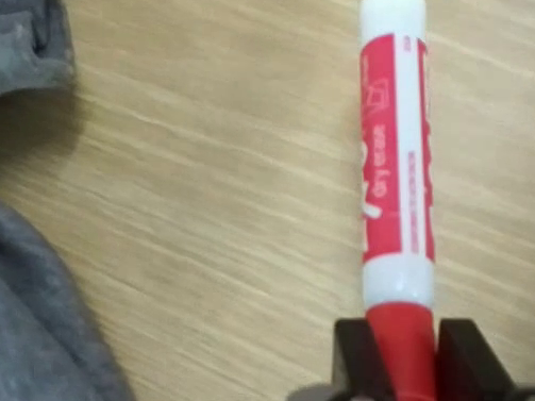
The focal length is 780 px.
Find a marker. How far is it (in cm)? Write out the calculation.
Location: (395, 88)
Endpoints: (362, 210), (431, 209)
Size in the image = sqrt((431 - 362)^2 + (210 - 209)^2) = 69 px
Physical size ≈ 1.6 cm
Distance from the camera = focal length * physical size / size in the image = 780 * 1.6 / 69 = 18.1 cm
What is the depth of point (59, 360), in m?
0.19
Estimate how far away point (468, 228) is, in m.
0.23
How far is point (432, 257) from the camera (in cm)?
17.5
